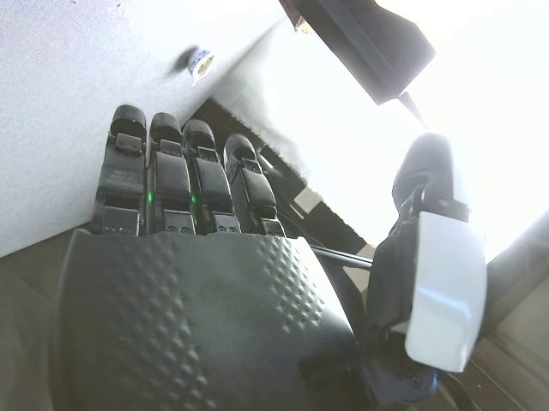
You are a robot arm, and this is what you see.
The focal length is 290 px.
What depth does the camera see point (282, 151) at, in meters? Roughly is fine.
~0.70 m
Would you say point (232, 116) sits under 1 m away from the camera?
Yes
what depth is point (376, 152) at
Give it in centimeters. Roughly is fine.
~71 cm
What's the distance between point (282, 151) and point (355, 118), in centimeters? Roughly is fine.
~19 cm
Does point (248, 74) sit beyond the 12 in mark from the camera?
Yes
